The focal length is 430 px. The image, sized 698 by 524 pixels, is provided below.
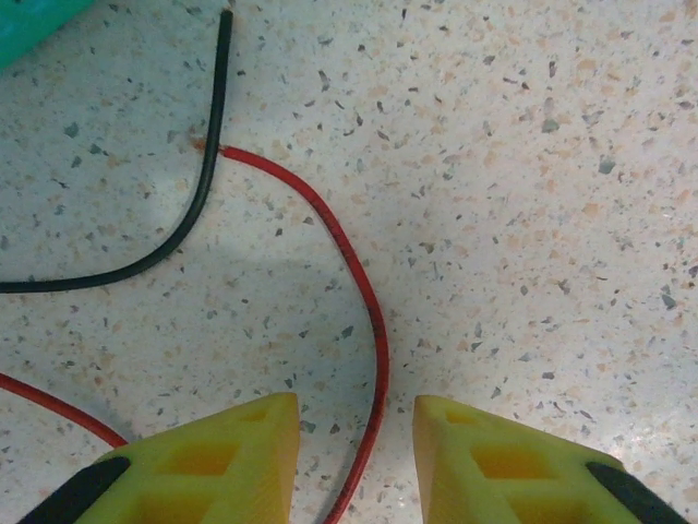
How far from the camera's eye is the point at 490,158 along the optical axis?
0.355 ft

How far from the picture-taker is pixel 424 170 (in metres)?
0.11

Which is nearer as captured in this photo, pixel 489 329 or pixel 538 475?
pixel 538 475

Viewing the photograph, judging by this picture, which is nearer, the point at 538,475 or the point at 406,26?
the point at 538,475

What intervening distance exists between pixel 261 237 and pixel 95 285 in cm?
4.9

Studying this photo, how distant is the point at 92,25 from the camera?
11.7 cm

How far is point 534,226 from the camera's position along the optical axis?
10.7 centimetres

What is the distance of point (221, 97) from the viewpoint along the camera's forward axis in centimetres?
11.2

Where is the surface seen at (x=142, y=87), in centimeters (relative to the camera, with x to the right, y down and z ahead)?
(-5.7, -4.8, 11.7)

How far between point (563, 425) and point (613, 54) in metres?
0.09

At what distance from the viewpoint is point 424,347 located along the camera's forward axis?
4.36 inches

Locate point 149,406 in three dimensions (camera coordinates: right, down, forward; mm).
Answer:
(-56, 41, 119)

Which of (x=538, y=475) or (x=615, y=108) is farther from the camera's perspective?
(x=615, y=108)

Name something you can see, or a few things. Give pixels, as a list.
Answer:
- black cable (202, 187)

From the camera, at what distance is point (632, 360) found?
0.11 metres

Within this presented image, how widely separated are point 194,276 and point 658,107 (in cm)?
12.7

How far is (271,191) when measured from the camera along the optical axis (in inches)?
4.48

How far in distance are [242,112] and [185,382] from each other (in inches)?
2.98
